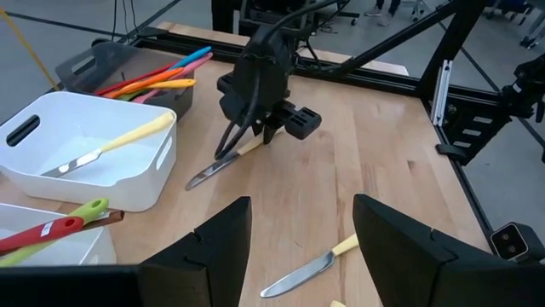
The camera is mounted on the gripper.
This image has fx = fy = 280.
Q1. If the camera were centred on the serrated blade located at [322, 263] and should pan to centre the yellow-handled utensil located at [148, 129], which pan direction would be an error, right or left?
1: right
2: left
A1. 1

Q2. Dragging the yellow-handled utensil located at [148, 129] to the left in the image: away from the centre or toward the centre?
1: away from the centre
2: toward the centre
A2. 1

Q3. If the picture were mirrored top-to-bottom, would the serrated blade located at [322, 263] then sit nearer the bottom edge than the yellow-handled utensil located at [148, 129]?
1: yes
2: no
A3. 2

